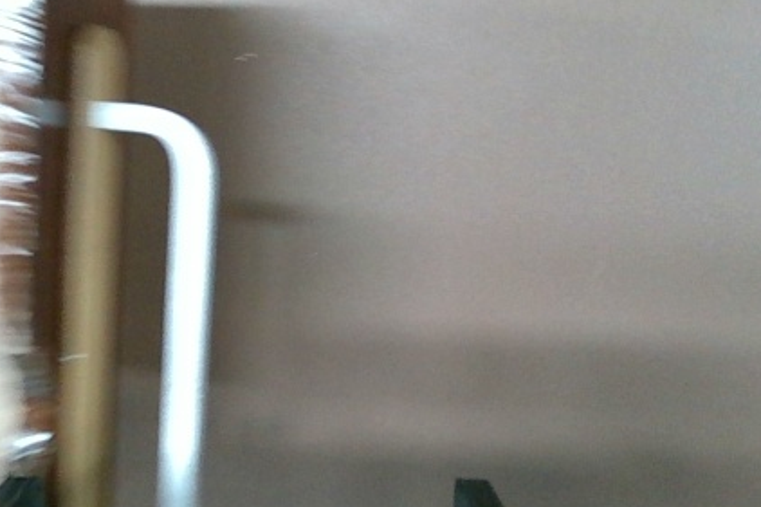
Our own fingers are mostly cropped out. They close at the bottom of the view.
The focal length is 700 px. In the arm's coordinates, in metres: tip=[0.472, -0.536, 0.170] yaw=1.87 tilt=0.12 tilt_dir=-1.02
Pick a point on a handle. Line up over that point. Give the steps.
Handle: at (186, 147)
Going straight down, the gripper lands at: (315, 317)
Gap right in the image ≈ -0.021 m
Gap up in the image ≈ 0.082 m
Image right, in the arm's axes = (cos(yaw), sin(yaw)) = (cos(1.87), sin(1.87)) = (-0.295, 0.956)
Image up, in the arm's axes = (-sin(yaw), cos(yaw)) = (-0.956, -0.295)
Move = gap right × image right + gap up × image up = -0.021 × (-0.295, 0.956) + 0.082 × (-0.956, -0.295) = (-0.072, -0.044) m
Target = tip + move = (0.472, -0.536) + (-0.072, -0.044) = (0.400, -0.580) m
Distance to move = √((-0.072)² + (-0.044)²) = 0.084 m
Lined up before moving (within 0.02 m)? 0.084 ≥ 0.02, so no
